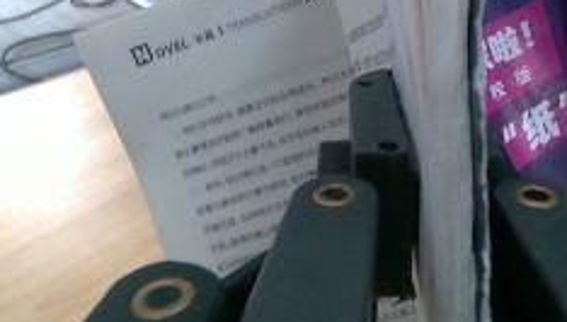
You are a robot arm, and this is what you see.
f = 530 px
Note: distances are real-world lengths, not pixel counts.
Straight-line distance, point (x=192, y=197) to point (x=233, y=39): 2.1 inches.
In this image, the depth of point (x=56, y=202) is roughly 13.9 inches.
Point (x=233, y=39) appears at a camera distance of 6.6 inches.
Of point (x=192, y=197) and point (x=64, y=61), the camera is farther from point (x=64, y=61).
The nearer to the camera, of point (x=425, y=124) and point (x=253, y=8), is point (x=425, y=124).
Going straight from point (x=425, y=124) to point (x=197, y=148) covers 4.3 inches.
The z-distance from the camera to point (x=197, y=148) is 6.9 inches.
